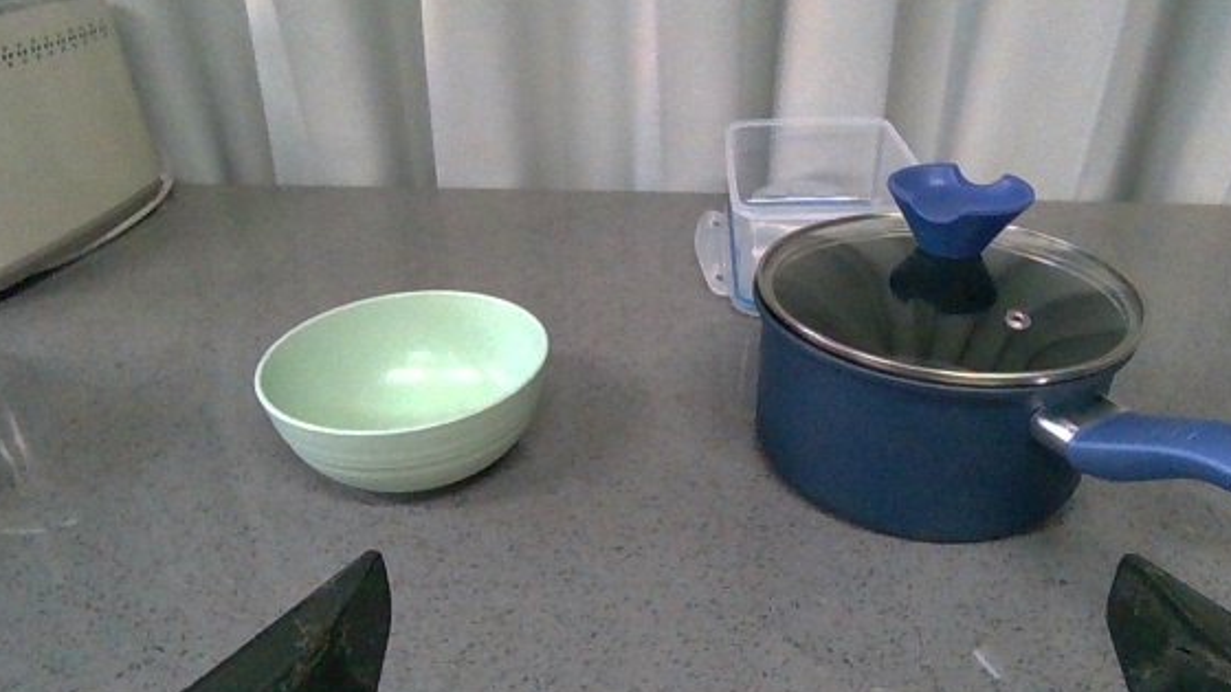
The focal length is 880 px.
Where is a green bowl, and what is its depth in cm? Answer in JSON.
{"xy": [398, 392], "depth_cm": 46.6}
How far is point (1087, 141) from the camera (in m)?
0.73
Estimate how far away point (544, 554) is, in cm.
37.4
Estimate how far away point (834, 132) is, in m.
0.72
